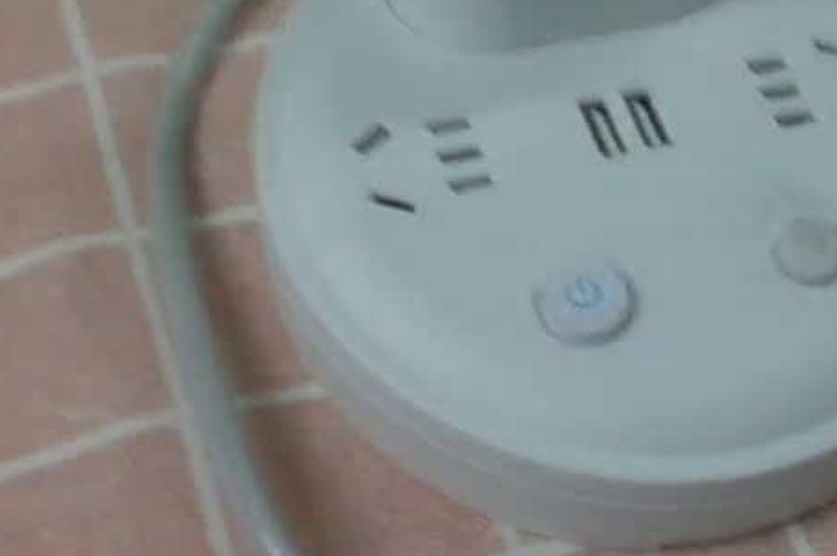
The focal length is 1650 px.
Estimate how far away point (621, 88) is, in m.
0.307
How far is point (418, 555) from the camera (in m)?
0.284
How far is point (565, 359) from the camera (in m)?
0.273
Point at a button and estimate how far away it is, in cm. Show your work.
Location: (585, 304)
Endpoints: (535, 307), (634, 307)
Size in pixels = 634 - 535 = 99 px
Real size ≈ 1.7 cm
Distance from the camera = focal length * real size / size in pixels = 1650 * 1.7 / 99 = 28.3 cm
